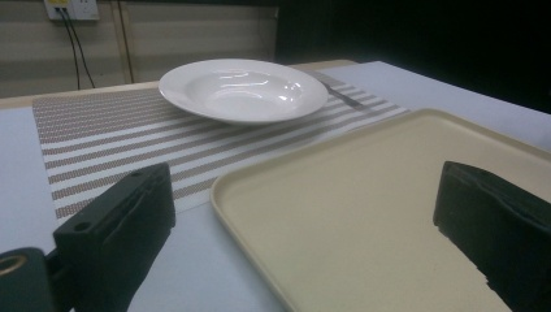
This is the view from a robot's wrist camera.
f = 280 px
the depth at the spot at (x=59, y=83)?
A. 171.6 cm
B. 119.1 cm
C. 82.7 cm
B
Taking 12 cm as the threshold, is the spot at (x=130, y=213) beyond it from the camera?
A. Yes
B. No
B
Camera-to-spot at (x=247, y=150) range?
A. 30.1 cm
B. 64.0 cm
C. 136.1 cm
A
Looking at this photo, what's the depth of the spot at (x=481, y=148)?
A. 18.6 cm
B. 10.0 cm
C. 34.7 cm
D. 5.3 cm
C
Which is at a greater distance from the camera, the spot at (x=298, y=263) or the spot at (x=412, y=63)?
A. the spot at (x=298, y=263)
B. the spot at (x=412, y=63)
B
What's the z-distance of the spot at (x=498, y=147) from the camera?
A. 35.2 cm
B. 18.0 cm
A
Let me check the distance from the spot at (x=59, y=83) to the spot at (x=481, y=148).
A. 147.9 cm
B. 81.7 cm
A
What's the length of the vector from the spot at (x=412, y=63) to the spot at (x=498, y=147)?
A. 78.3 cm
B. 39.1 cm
A
